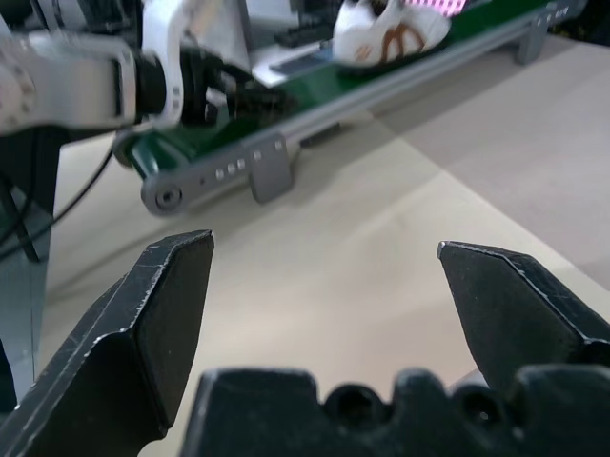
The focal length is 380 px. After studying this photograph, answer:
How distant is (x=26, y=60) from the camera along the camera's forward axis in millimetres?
232

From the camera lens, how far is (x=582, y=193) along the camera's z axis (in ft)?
1.093

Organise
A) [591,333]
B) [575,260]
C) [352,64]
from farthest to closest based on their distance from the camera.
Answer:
[352,64] → [575,260] → [591,333]

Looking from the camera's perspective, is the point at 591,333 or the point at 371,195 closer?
the point at 591,333

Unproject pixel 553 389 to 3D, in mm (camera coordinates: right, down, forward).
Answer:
(33, 22, 49)

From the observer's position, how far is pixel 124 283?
66 mm

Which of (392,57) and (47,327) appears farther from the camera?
(392,57)

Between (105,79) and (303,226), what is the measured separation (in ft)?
0.636

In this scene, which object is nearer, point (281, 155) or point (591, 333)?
point (591, 333)

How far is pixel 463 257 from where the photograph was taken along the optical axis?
0.093 m

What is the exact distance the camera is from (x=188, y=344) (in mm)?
79

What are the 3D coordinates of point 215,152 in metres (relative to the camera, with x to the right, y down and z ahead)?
(-0.071, -0.061, 0.317)

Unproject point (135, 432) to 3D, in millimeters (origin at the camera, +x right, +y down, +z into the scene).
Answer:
(-29, 36, 64)

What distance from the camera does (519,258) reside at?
77 mm

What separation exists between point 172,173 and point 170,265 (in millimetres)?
245

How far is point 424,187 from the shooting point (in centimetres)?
36.5

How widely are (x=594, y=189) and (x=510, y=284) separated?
0.344 m

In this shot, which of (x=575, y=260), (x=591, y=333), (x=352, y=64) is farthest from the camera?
(x=352, y=64)

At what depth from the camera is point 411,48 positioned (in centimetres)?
41.9

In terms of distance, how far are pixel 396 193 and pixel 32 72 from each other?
0.972 feet

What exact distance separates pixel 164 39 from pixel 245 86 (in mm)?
74

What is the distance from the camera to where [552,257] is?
28.3 cm
